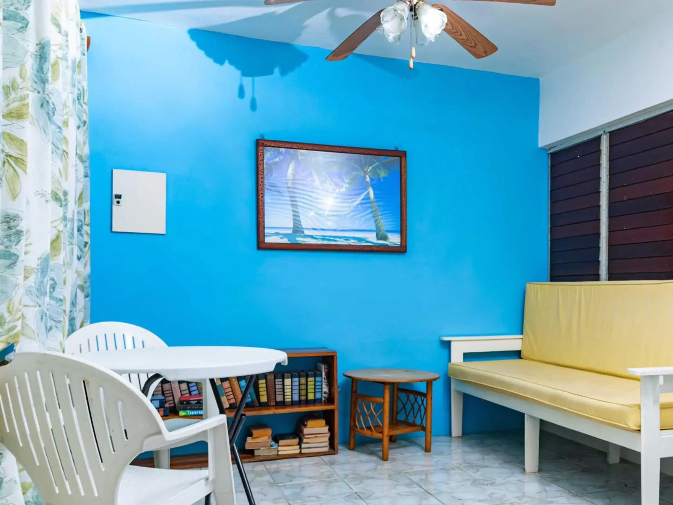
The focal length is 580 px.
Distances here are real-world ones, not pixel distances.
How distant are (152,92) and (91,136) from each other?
0.46 metres

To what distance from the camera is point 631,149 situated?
366cm

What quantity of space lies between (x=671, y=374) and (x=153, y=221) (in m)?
2.87

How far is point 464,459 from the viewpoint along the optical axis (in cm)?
354

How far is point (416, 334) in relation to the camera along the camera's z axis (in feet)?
13.3

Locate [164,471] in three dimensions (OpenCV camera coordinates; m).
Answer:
(-0.55, 0.70, 1.85)

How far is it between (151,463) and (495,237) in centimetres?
279

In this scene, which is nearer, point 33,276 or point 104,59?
point 33,276

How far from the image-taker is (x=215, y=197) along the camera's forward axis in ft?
12.1

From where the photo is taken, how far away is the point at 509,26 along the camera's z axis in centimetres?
356

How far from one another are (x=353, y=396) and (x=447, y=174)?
1.72m

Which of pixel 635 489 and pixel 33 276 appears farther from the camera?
pixel 635 489

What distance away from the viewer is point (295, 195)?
3822 millimetres

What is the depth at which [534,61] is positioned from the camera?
411 cm

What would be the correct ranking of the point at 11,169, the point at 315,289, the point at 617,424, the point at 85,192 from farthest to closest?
the point at 315,289 > the point at 85,192 > the point at 617,424 > the point at 11,169

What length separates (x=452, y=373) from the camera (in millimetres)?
4010

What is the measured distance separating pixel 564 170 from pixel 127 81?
311 cm

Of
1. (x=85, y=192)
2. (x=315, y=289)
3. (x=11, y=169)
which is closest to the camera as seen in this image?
(x=11, y=169)

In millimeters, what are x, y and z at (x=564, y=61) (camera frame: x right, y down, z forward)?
(1632, -1365, 4110)

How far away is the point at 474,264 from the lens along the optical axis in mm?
4235

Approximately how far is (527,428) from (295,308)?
1592 mm

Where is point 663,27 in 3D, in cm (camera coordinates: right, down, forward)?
(191, -131, 335)

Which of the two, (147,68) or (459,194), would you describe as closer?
(147,68)
